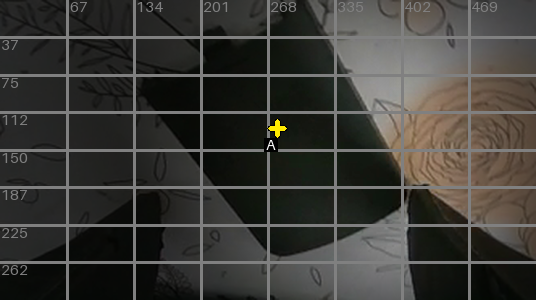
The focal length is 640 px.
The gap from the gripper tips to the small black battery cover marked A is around 24 mm.
